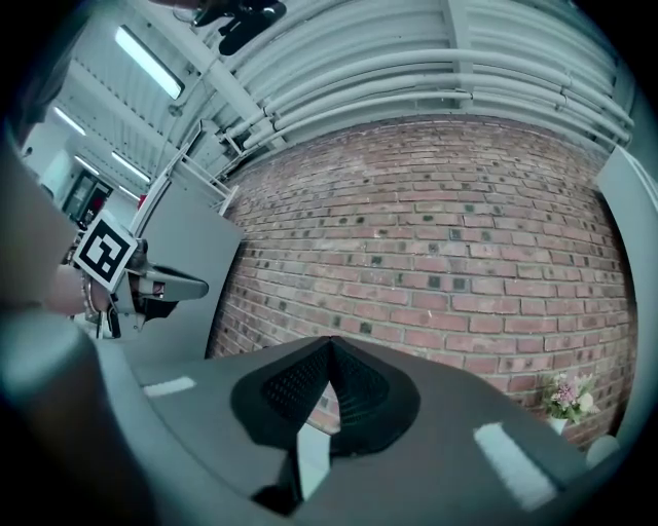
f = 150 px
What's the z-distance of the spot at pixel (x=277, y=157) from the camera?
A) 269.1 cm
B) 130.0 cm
B)
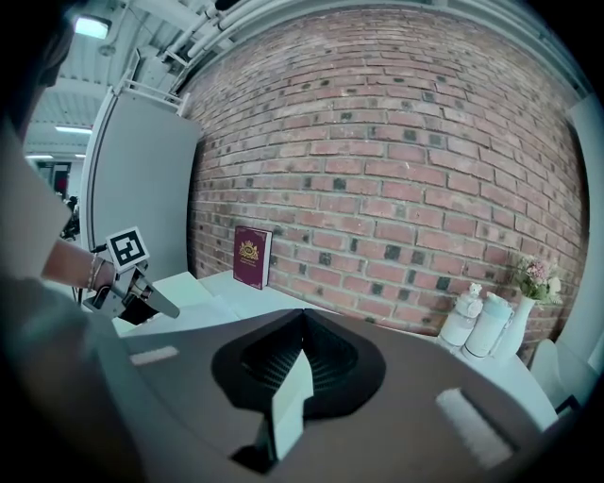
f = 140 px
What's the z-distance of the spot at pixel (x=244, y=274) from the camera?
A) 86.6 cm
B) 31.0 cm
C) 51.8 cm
C)
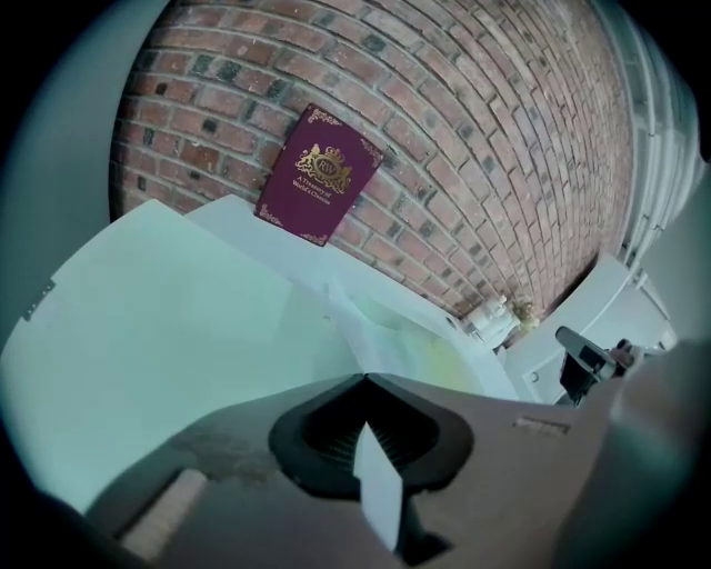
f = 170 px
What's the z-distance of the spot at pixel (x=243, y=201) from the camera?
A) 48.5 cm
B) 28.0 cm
B)
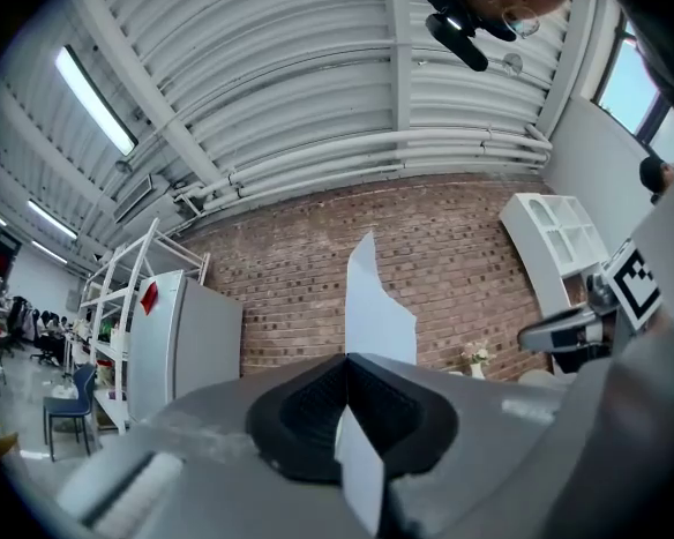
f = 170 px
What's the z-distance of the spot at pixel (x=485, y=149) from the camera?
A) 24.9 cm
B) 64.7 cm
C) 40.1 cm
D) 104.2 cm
D)
